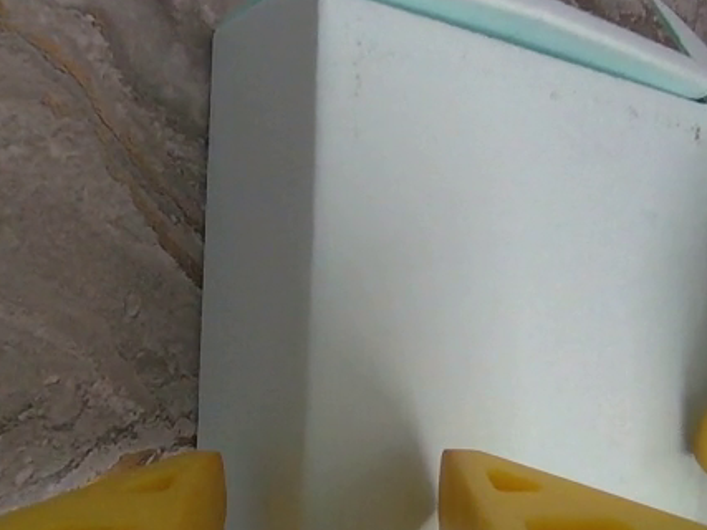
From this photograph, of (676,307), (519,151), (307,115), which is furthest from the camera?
(676,307)

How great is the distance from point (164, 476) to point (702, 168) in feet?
0.410

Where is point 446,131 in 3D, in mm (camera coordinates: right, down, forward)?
(14, -20, 99)

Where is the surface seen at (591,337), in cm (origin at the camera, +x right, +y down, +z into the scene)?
(4.4, 1.3, 12.2)

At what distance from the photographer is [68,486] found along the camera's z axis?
10.6cm

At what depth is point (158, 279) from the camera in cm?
11.4

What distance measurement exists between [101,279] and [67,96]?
3.1 centimetres

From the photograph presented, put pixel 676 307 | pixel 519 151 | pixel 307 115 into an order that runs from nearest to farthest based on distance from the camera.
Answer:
pixel 307 115 → pixel 519 151 → pixel 676 307

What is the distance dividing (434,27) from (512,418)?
2.51 inches

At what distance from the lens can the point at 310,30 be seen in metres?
0.087

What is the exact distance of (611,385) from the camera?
12.6cm

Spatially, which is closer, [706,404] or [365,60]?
[365,60]

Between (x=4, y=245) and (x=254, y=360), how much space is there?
43mm

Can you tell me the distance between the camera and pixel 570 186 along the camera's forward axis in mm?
116

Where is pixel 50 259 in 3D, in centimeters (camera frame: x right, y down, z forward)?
(-4.9, -0.1, 10.3)

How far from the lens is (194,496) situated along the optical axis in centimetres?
7.7

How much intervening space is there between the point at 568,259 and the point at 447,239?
29 millimetres

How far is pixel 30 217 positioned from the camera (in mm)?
100

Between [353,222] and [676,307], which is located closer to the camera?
[353,222]

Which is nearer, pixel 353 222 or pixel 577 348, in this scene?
pixel 353 222

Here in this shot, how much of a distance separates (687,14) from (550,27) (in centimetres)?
14.1

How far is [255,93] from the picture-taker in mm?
100

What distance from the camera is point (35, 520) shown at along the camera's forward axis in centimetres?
7.0
